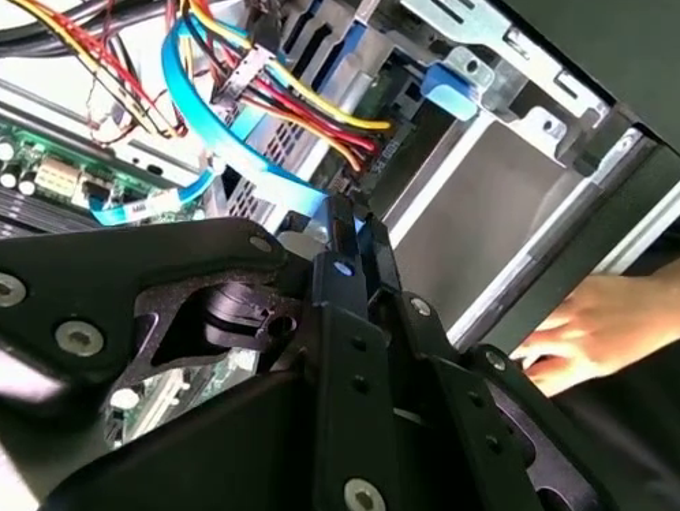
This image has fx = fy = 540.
Prompt: What's the distance to the spot at pixel (x=596, y=461) from the camera position? Answer in cm. Round it.
Response: ~10 centimeters.

Prompt: What's the distance to the spot at pixel (x=612, y=500) from the camera position? Answer in cm. Round it.
Response: ~9 centimeters.

Prompt: Which is farther away in this picture, the spot at pixel (x=545, y=220) or the spot at pixel (x=29, y=478)?
Response: The spot at pixel (x=545, y=220).

Prompt: How far is the spot at pixel (x=467, y=304) beyond the spot at pixel (x=388, y=82) as seen from the camera? Answer in cm. Round it.
Response: ~4 centimeters.

Prompt: Where along the depth axis is the spot at pixel (x=507, y=167), counting from the camera? Answer in cm. Round it.
Response: ~24 centimeters.

Prompt: Kindly provide the distance between the spot at pixel (x=612, y=500) and the spot at pixel (x=29, y=478). Answer in cm. Round it.
Response: ~9 centimeters.

